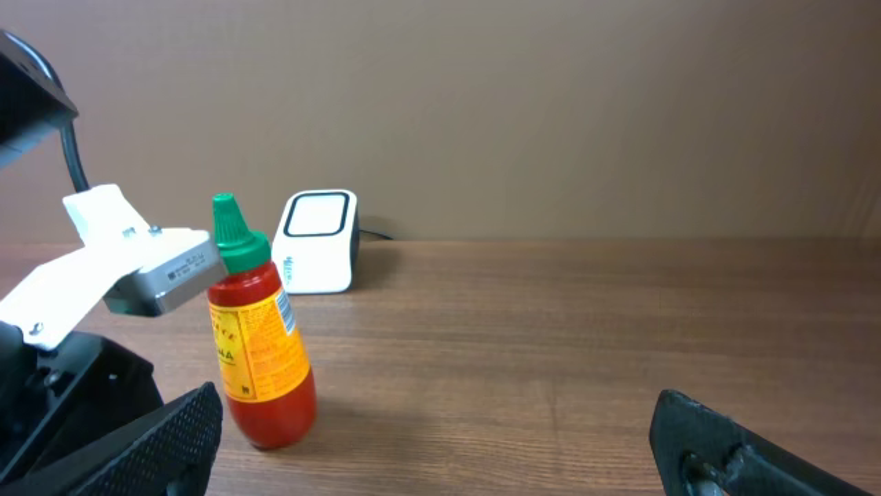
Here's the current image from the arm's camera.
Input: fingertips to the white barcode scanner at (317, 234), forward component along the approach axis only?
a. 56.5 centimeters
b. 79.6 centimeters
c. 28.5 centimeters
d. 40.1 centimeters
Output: d.
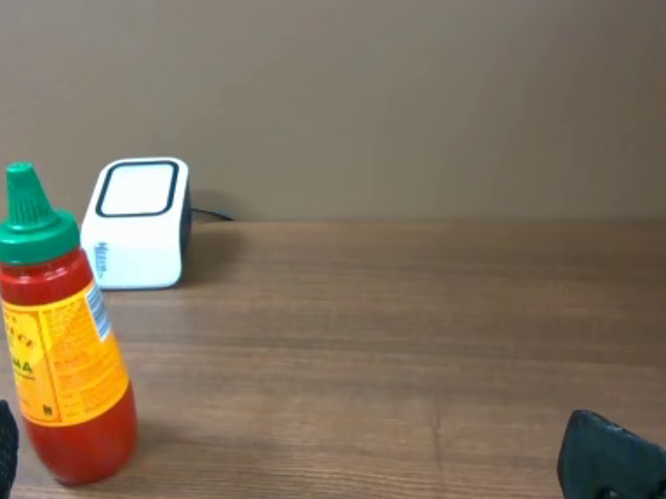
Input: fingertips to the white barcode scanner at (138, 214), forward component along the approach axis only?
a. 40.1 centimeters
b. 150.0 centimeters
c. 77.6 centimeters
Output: a.
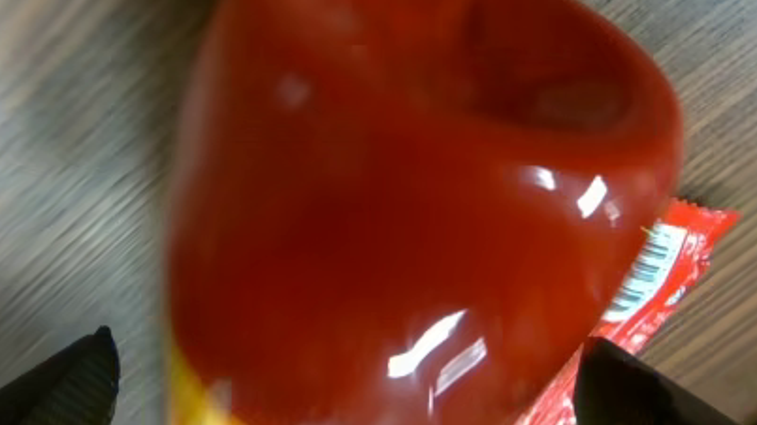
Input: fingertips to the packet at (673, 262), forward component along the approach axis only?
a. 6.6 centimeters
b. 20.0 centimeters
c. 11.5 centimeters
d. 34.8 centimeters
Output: a.
